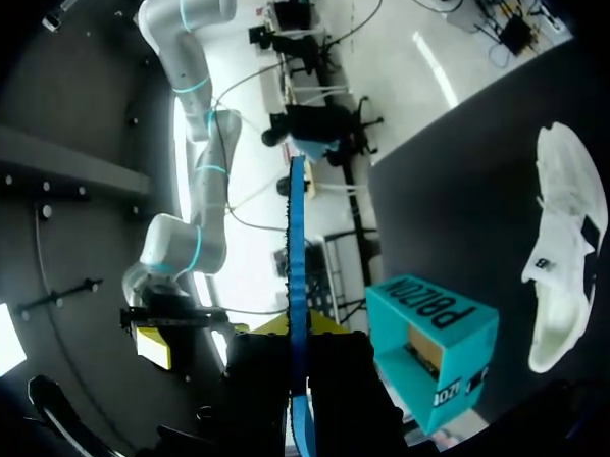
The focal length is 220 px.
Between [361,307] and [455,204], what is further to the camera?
[361,307]

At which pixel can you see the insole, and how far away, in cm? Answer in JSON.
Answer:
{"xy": [298, 256], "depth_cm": 8.7}

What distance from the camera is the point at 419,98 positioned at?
1.213m

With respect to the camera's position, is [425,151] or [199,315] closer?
[199,315]

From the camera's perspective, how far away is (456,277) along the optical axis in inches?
15.91

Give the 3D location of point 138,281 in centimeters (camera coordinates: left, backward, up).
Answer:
(25.9, -25.5, -8.1)

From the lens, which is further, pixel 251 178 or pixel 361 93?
pixel 251 178

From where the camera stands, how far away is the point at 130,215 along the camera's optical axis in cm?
232.5

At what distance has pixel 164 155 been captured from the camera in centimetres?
263.3

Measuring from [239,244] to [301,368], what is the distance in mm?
3117

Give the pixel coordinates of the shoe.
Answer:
(561,256)

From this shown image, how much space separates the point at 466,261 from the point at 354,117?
237.8 cm

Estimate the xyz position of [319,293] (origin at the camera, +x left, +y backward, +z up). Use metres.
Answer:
(-0.194, -2.725, -0.847)

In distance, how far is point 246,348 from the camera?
0.078m

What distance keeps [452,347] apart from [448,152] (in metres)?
0.376

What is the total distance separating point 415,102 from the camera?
1.276m

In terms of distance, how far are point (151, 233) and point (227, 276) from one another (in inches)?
116.43

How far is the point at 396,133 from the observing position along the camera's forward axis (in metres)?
1.698

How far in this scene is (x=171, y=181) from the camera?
2.616 m
